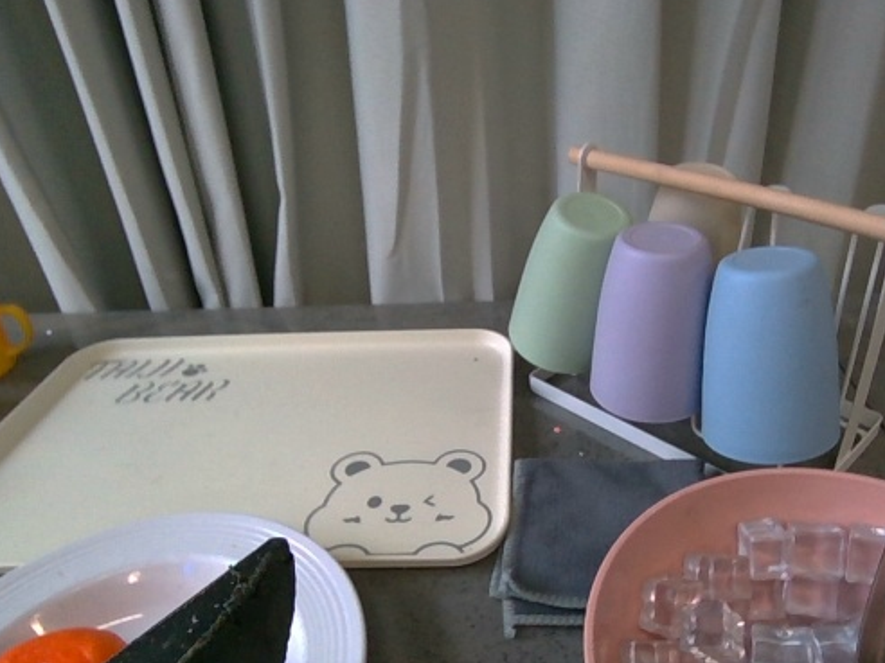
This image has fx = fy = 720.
Where in the image do you see the pink ice bowl, and how far from the camera (in m)? (677, 538), 0.32 metres
Where does the plate @ (326, 629) sit laterally compared with the fingertips? Answer in a sentence. To line the gripper up with the plate @ (326, 629), it needs to move 0.11 metres to the left.
